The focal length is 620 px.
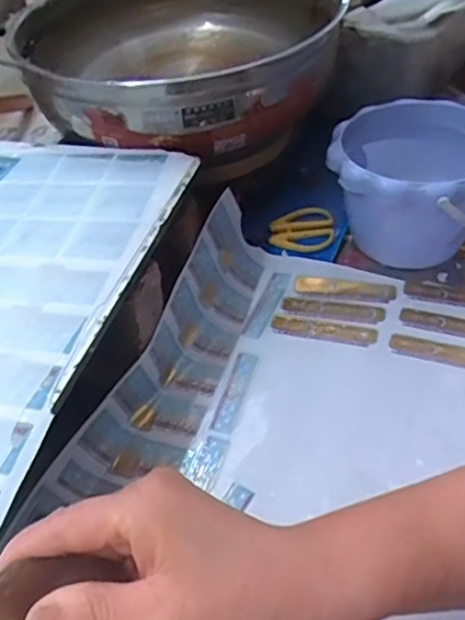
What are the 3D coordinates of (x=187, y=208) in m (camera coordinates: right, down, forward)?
(-0.037, -0.085, 0.517)

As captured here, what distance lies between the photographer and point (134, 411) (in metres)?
0.499

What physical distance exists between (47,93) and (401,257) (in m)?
0.369

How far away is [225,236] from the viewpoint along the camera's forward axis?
572 millimetres

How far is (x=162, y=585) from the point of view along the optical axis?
255 mm

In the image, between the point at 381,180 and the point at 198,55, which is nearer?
the point at 381,180

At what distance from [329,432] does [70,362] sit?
0.218 metres

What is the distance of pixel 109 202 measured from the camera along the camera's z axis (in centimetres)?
49.5

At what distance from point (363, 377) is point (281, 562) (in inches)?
10.98

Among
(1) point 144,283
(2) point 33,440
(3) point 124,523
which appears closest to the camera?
(3) point 124,523

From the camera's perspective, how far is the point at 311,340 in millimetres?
551

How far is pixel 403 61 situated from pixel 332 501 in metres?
0.517

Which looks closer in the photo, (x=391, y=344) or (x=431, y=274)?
(x=391, y=344)

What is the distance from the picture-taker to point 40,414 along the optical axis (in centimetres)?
36.0

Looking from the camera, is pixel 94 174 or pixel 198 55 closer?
pixel 94 174

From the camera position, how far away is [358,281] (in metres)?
0.593

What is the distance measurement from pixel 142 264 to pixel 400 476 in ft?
0.791

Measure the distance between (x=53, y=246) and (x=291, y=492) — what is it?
253 mm

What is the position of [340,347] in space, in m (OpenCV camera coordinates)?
(0.093, 0.032, 0.542)

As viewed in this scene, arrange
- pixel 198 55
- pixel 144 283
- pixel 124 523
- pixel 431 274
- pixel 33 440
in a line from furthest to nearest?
pixel 198 55 > pixel 431 274 > pixel 144 283 > pixel 33 440 > pixel 124 523

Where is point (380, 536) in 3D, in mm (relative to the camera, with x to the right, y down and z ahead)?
(69, 106, 295)

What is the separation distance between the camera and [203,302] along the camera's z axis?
0.555 meters

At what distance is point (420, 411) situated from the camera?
1.632 feet
